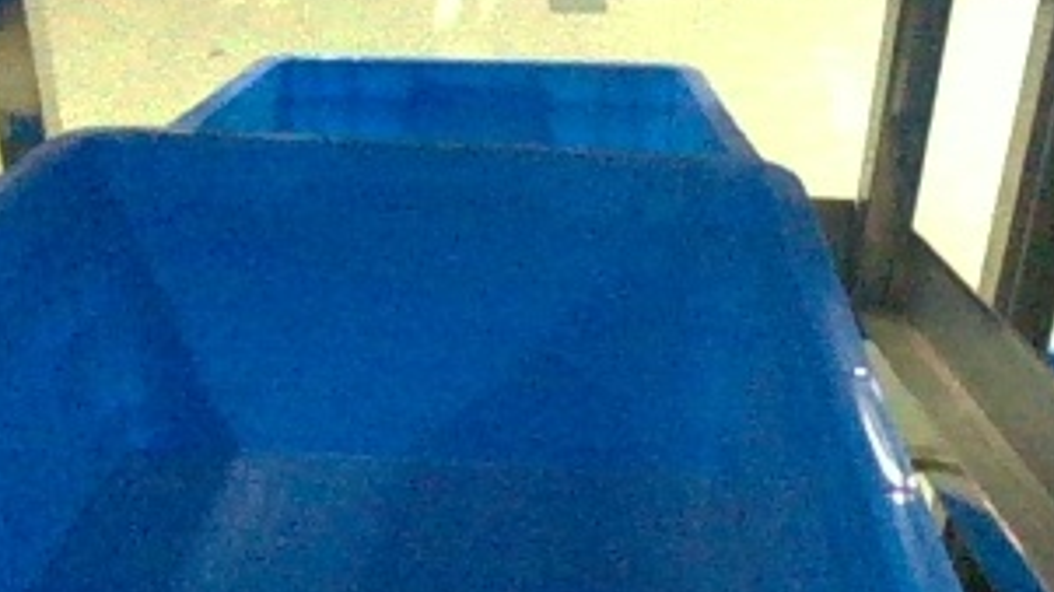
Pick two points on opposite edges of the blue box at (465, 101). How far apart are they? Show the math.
Real size ~ 33.5 cm
Opposite edges: (216, 92), (727, 112)
Apparent size = sqrt((727 - 216)**2 + (112 - 92)**2) = 511 px
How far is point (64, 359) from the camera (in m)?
0.60
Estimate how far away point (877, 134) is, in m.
1.05
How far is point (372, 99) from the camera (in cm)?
106.2
